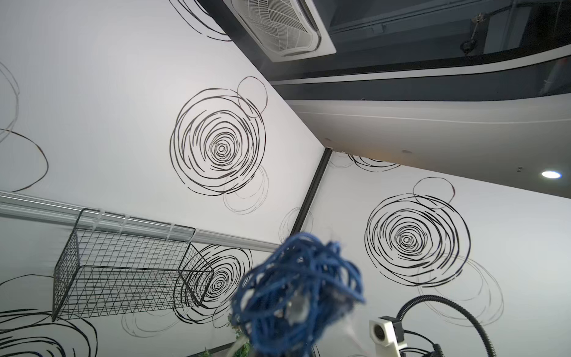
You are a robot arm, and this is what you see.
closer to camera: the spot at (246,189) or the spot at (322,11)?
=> spot at (246,189)
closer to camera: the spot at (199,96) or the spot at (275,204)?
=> spot at (199,96)
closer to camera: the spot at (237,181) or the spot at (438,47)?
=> spot at (237,181)
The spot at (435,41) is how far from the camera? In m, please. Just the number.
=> 1.918
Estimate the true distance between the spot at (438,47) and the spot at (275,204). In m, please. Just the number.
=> 2.111
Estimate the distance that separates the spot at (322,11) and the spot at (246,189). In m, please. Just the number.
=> 1.841
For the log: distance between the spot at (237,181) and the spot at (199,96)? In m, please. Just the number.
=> 0.278
